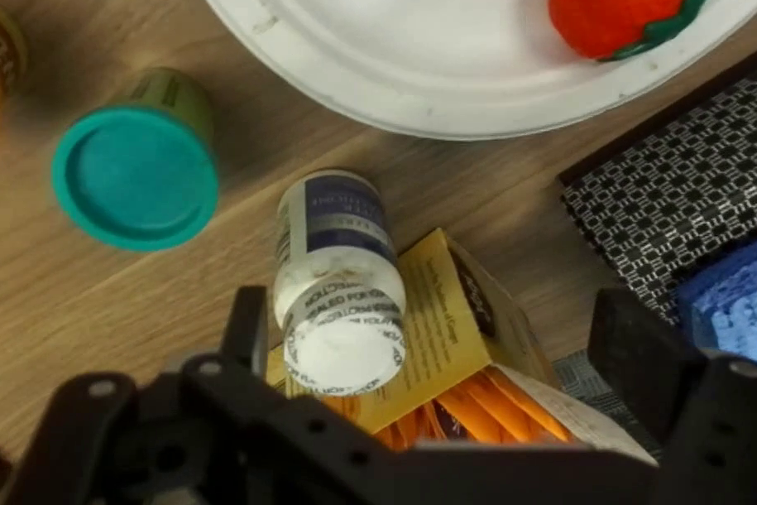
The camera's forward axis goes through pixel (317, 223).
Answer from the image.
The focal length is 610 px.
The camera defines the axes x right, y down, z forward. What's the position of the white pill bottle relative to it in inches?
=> (0.3, 0.7, 7.7)
